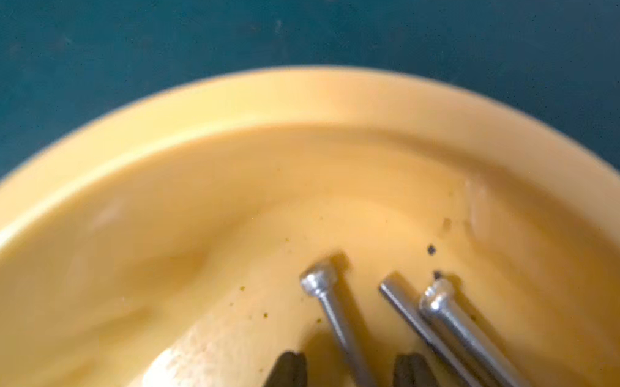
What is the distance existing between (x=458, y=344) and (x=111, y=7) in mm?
121

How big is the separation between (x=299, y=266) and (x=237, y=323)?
19 mm

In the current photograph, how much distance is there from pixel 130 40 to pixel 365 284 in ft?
0.283

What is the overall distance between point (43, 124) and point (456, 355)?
0.117 m

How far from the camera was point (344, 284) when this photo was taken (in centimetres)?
10.3

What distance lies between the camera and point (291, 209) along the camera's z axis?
4.04 inches

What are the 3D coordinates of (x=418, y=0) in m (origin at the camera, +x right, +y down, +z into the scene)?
(0.030, -0.050, 0.107)

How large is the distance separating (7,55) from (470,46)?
12.5cm

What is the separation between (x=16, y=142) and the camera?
4.40 inches

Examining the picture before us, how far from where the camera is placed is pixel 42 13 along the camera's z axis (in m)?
0.113

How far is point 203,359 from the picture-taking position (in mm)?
105

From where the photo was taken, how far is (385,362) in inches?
4.00

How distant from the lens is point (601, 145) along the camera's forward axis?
0.336ft

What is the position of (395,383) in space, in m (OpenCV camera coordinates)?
(0.019, 0.038, 0.094)

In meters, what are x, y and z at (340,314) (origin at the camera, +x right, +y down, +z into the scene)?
(0.008, 0.026, 0.101)

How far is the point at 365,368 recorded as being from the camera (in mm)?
100

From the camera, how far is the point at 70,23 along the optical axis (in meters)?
0.112

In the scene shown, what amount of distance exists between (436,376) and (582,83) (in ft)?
0.262
